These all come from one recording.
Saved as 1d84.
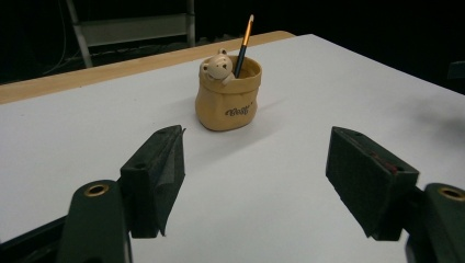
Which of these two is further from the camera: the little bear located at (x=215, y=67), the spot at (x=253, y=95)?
spot at (x=253, y=95)
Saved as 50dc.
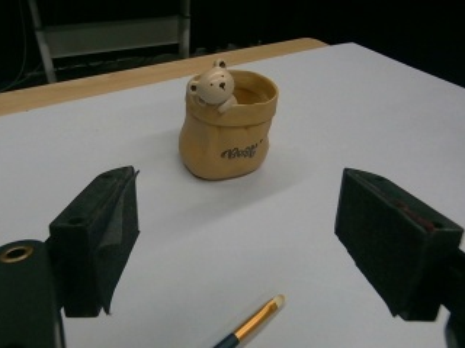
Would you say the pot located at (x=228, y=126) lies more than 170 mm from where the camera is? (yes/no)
Yes.
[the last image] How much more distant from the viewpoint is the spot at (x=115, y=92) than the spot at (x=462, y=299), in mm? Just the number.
326
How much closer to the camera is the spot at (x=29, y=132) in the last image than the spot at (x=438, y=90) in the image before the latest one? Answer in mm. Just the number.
168
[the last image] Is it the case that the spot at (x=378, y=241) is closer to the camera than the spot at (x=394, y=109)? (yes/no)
Yes.
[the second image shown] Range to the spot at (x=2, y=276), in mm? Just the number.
56
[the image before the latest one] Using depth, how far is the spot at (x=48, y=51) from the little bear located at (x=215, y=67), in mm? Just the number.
1904
